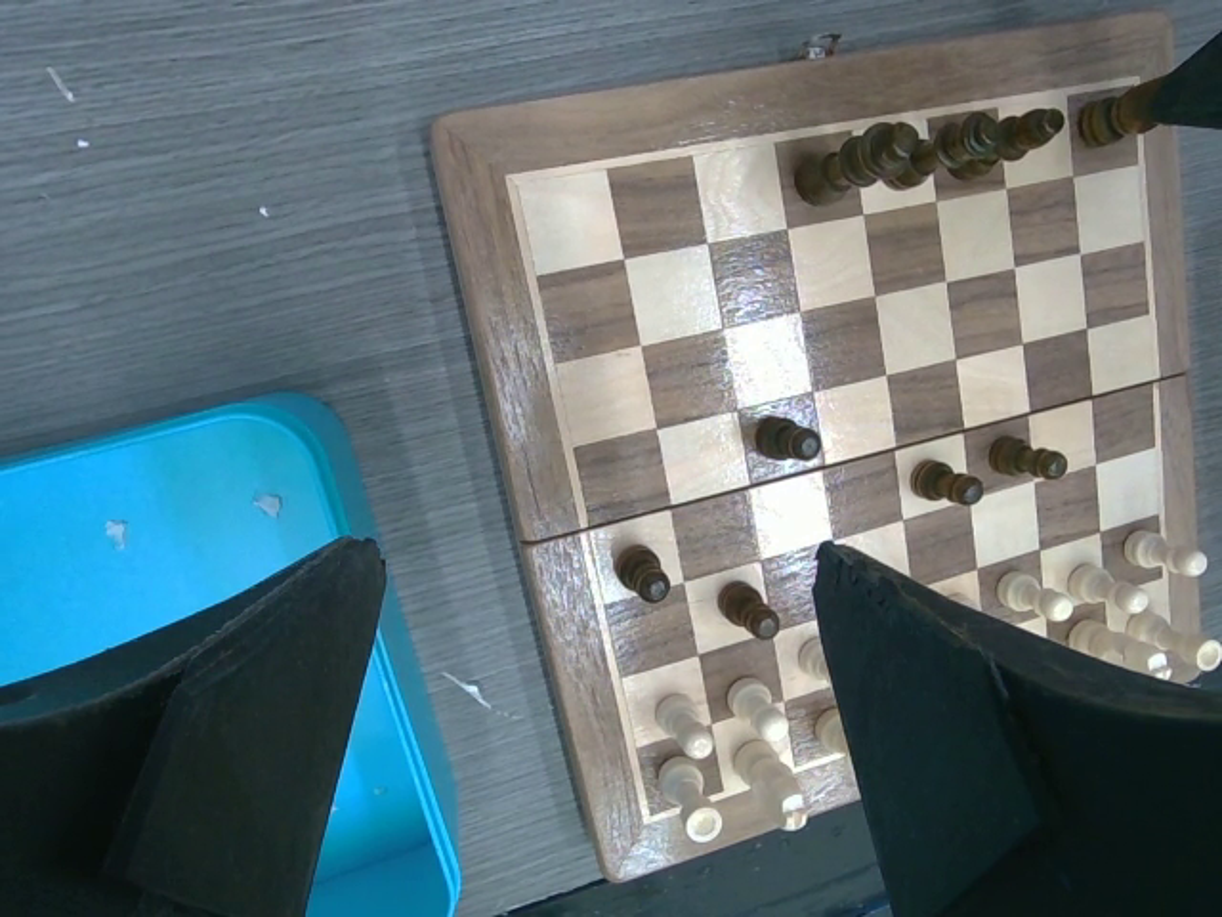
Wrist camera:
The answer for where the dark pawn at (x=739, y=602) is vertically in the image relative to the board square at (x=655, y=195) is down.
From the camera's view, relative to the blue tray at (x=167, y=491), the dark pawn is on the right.
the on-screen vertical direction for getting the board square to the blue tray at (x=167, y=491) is down
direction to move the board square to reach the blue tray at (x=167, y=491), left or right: left
